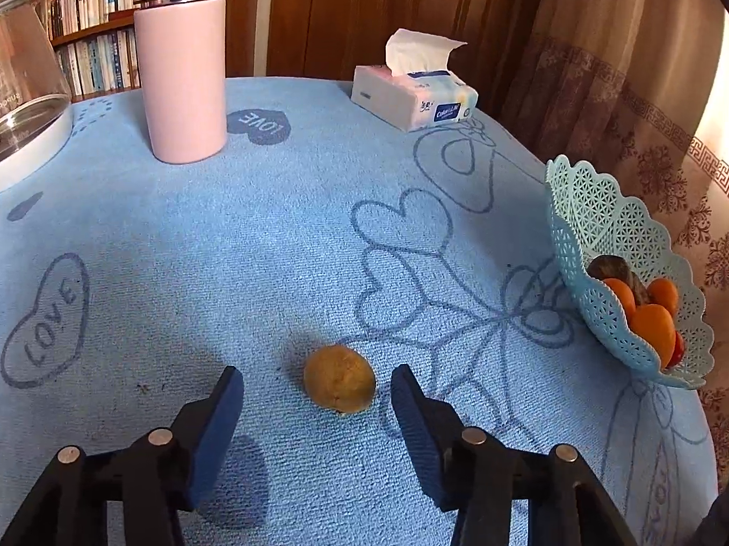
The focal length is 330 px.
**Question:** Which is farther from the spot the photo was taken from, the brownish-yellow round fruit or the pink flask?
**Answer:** the pink flask

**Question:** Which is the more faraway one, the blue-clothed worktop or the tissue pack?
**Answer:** the tissue pack

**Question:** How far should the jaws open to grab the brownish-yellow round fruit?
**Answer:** 2.7 cm

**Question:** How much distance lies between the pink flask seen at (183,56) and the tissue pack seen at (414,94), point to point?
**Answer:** 21.0 cm

